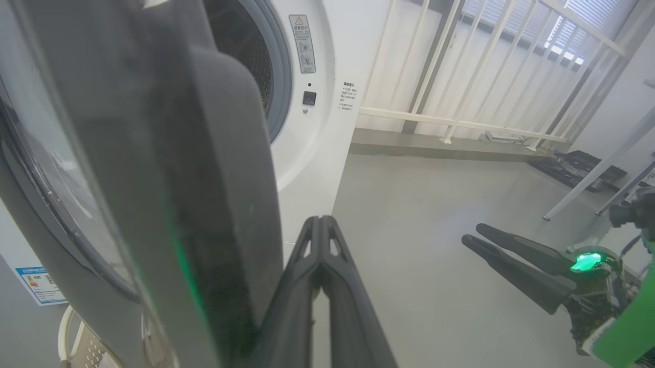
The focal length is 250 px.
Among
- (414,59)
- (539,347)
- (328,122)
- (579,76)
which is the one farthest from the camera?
(579,76)

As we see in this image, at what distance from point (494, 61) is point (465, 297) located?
4.250 feet

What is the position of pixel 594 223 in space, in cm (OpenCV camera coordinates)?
(139.8, 24.6, 125.6)

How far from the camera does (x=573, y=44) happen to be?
145.4 cm

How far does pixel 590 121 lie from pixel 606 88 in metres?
0.258

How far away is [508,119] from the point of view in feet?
5.478

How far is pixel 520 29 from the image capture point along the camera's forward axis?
51.28 inches

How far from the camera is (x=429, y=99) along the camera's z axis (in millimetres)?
1431

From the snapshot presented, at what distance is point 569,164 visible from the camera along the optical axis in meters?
1.860

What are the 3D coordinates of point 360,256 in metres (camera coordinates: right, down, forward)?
(0.105, 0.243, 0.770)

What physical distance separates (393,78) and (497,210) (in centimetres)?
83.3

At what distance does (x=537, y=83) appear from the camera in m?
1.562

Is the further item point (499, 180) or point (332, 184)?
point (499, 180)

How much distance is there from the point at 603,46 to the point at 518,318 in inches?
76.65

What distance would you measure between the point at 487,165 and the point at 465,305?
120.3 centimetres

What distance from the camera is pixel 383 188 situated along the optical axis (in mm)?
1127

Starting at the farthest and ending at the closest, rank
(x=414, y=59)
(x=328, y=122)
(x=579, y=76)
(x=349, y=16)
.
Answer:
(x=579, y=76), (x=414, y=59), (x=328, y=122), (x=349, y=16)

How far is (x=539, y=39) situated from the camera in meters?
1.368

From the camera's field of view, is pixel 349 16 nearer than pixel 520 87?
Yes

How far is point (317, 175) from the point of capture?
0.508 meters

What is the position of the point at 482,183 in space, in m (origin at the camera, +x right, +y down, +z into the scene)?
(0.846, 0.042, 1.362)

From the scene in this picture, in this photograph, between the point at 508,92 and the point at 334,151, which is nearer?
the point at 334,151

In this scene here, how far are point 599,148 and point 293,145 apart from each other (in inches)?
100.74
